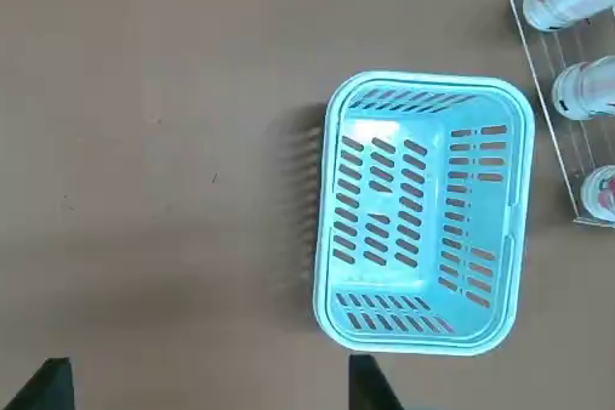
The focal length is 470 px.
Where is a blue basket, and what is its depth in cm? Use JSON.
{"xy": [422, 216], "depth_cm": 60.3}
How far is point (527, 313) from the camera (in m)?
0.616
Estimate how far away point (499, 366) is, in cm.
62.1
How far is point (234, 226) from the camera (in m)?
0.605
